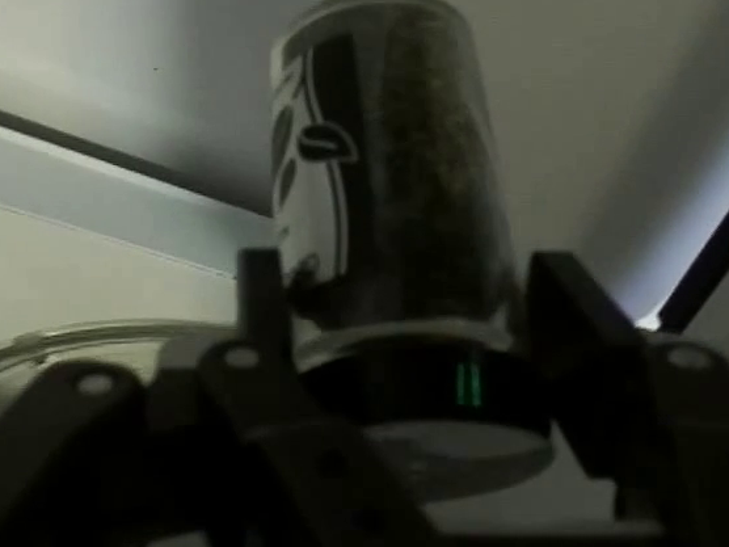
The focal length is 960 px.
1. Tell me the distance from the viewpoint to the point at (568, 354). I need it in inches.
6.1 in
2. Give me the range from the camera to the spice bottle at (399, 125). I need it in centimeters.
17.9 cm
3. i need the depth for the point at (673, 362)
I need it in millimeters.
133 mm
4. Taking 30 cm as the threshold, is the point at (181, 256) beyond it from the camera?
yes
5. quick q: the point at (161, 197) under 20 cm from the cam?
no
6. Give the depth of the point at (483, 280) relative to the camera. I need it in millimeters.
165 mm
